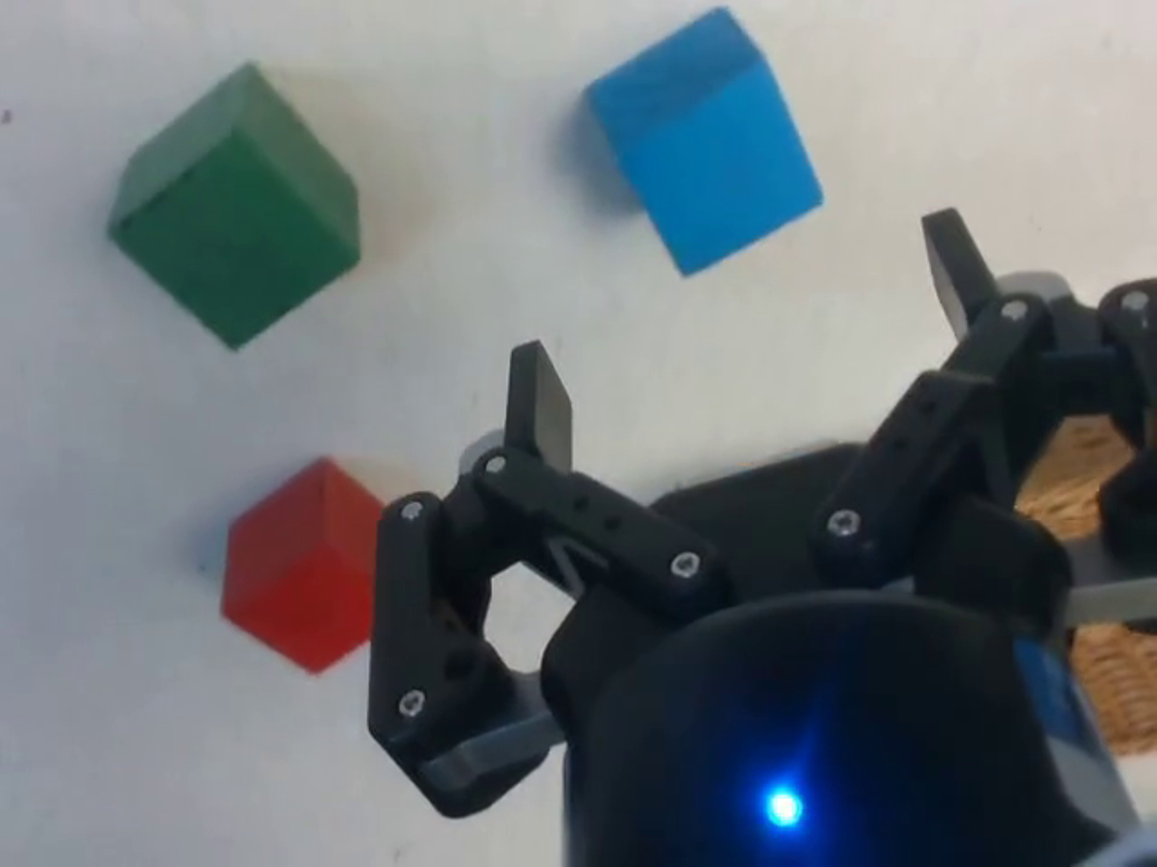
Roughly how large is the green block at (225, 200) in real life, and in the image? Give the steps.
Actual size ≈ 6.5 cm
Edge pixels: (165, 129), (306, 296)
Apparent size = √((306 - 165)² + (296 - 129)²) = 219 px
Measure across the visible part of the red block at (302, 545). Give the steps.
Actual size ≈ 7.3 cm
Edge pixels: (291, 659), (310, 465)
Apparent size = √((310 - 291)² + (659 - 465)²) = 195 px
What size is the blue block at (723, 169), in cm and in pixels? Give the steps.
Actual size ≈ 6.9 cm
Edge pixels: (653, 45), (761, 237)
Apparent size = √((761 - 653)² + (237 - 45)²) = 220 px
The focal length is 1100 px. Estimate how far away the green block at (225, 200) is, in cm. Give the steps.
Distance = focal length · actual size / apparent size = 1100 · 6.5 / 219 = 32.6 cm
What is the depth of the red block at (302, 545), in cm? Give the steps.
Distance = focal length · actual size / apparent size = 1100 · 7.3 / 195 = 41.2 cm
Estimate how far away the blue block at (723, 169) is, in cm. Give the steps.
Distance = focal length · actual size / apparent size = 1100 · 6.9 / 220 = 34.5 cm
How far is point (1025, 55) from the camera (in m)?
0.368
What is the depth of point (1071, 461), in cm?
43.2
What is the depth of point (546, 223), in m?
0.375
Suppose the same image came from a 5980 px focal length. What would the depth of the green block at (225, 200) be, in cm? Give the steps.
Distance = focal length · actual size / apparent size = 5980 · 6.5 / 219 = 177.5 cm
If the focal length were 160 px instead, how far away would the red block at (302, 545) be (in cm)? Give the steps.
Distance = focal length · actual size / apparent size = 160 · 7.3 / 195 = 6.0 cm
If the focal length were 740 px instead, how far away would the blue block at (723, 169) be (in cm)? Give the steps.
Distance = focal length · actual size / apparent size = 740 · 6.9 / 220 = 23.2 cm
